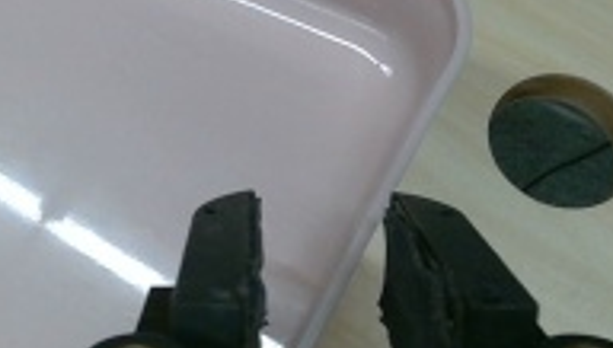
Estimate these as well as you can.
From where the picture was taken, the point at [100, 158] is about 23 cm away.
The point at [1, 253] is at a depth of 22 cm.
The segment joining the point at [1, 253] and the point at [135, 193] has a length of 5 cm.
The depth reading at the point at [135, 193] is 23 cm.
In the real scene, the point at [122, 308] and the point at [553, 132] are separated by 16 cm, point to point.
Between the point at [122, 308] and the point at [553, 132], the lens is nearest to the point at [122, 308].
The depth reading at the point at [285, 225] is 22 cm.
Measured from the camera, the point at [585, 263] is 22 cm away.
